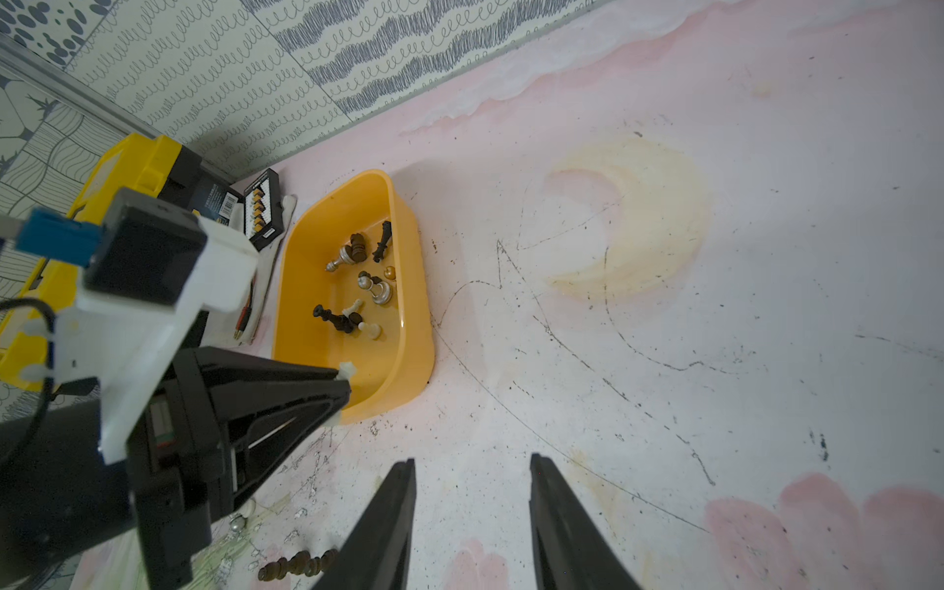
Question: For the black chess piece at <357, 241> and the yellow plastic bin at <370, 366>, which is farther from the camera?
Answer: the black chess piece

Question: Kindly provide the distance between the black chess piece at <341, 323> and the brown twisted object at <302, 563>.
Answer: approx. 21.2 cm

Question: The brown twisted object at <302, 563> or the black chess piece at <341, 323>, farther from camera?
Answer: the black chess piece

